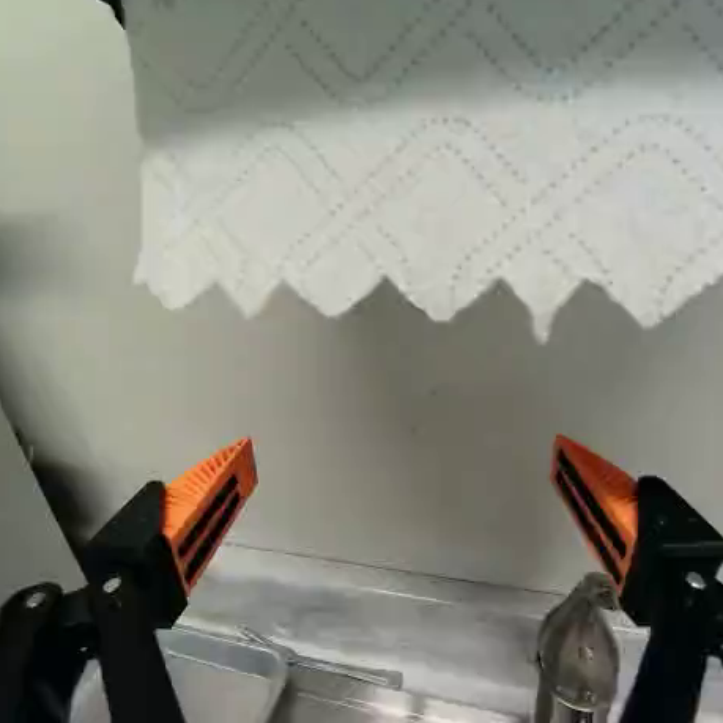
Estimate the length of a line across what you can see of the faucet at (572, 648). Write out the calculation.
Real size ≈ 4.5 cm
Edges: (537, 648), (616, 648)
Size in the image = 616 − 537 = 79 px
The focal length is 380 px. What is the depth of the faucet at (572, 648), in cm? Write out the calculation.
Depth = focal length × real size / size in the image = 380 × 4.5 / 79 = 21.6 cm
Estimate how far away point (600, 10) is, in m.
0.072
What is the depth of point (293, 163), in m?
0.089
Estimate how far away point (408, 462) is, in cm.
33.8
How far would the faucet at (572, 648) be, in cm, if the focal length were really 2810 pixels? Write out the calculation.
Depth = focal length × real size / size in the image = 2810 × 4.5 / 79 = 160.1 cm
